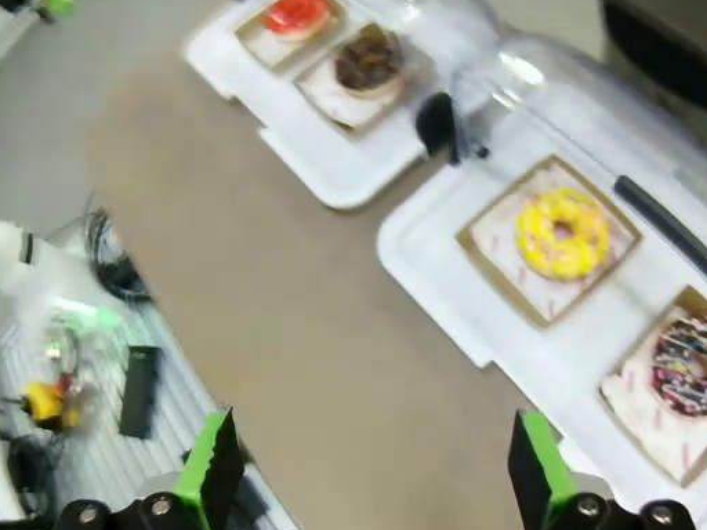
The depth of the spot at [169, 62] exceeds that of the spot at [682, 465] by 41.7 cm.
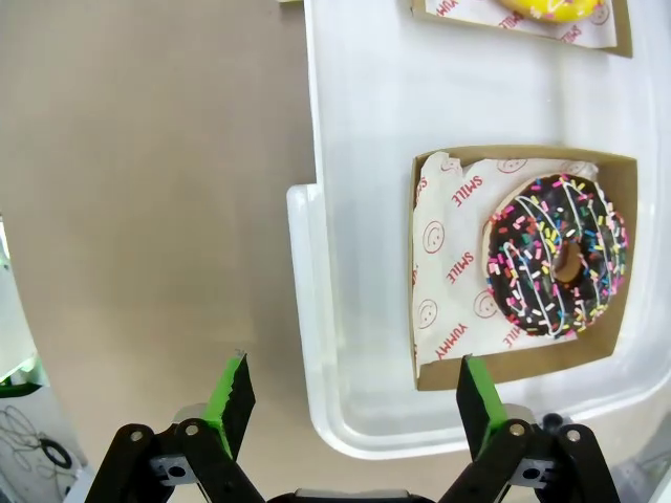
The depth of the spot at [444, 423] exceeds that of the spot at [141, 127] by 4.1 cm.
